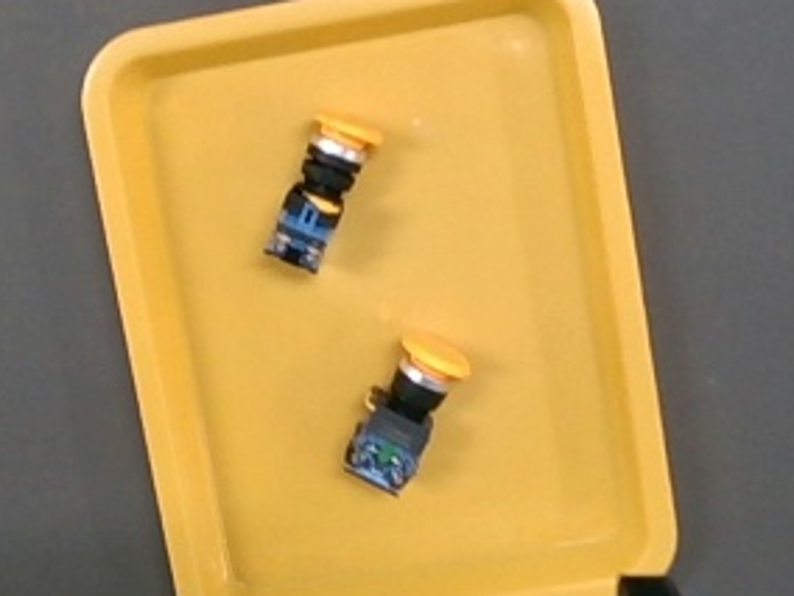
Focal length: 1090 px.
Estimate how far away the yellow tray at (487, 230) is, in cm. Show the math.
Real span: about 26.4 cm
Opposite edges: (130, 354), (634, 270)
Span in the image = sqrt((634 - 130)^2 + (354 - 270)^2) = 511 px
Depth = focal length * real span / span in the image = 1090 * 26.4 / 511 = 56.3 cm
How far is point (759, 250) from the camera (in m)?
0.567
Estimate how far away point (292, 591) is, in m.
0.595
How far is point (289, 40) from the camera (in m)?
0.554
